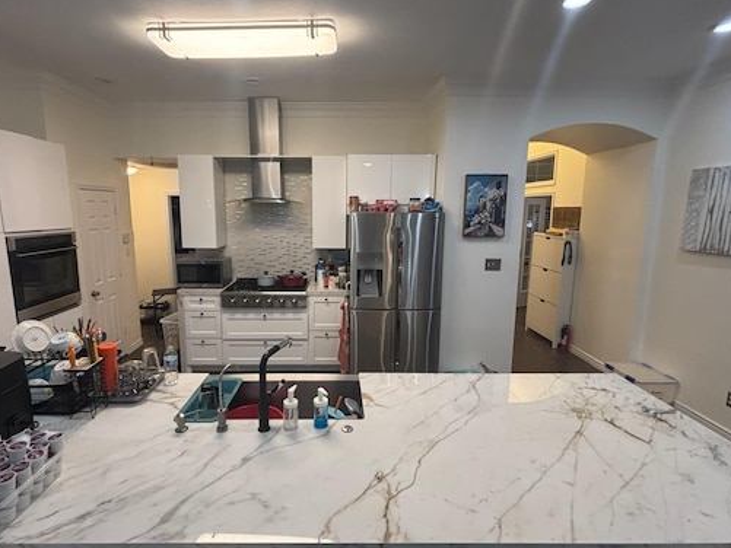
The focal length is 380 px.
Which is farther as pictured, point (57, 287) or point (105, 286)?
point (105, 286)

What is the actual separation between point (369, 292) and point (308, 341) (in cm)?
85

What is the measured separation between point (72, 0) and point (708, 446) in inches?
138

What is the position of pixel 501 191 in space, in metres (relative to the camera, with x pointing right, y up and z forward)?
(1.19, 0.74, 3.44)

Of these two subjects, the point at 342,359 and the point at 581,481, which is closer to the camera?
the point at 581,481

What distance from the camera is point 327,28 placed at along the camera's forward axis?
86.3 inches

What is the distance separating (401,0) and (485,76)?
141 centimetres

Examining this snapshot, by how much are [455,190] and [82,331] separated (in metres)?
2.96

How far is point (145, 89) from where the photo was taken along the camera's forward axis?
3.43 meters

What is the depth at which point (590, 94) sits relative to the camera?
3402 mm

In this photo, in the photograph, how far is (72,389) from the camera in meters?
1.46

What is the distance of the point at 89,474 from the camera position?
3.77 ft

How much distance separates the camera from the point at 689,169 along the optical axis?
3.29 meters

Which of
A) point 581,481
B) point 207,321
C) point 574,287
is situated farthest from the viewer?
point 574,287

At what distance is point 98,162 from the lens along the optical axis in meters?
3.66

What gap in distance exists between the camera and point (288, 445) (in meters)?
1.34

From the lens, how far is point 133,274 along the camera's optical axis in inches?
165

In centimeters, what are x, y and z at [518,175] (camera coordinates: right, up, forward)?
(135, 88, 347)

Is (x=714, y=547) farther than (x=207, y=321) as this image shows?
No

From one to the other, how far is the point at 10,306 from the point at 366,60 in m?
3.09

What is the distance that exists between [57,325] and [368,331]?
258 cm

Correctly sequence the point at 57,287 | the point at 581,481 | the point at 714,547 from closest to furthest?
1. the point at 714,547
2. the point at 581,481
3. the point at 57,287

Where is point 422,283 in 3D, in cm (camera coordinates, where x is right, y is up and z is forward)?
(48, -8, 338)
